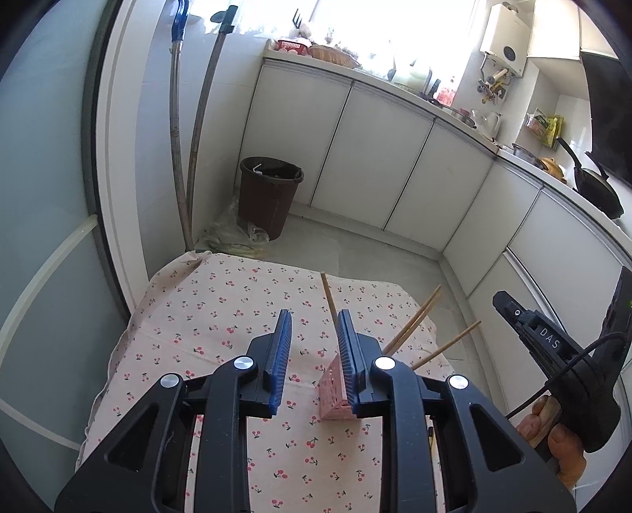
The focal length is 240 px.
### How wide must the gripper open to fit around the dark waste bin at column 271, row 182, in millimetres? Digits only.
211

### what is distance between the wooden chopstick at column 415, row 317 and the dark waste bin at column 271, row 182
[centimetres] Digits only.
69.9

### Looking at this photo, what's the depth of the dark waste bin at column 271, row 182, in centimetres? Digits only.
82.6

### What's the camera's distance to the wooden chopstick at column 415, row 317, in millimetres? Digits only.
291

